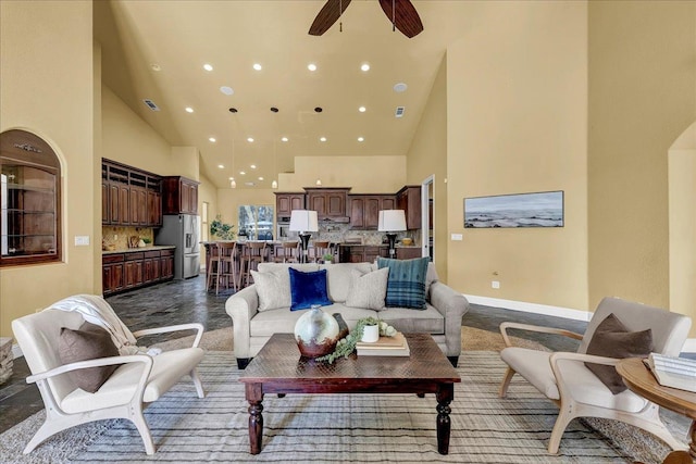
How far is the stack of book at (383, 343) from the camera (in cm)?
195.3
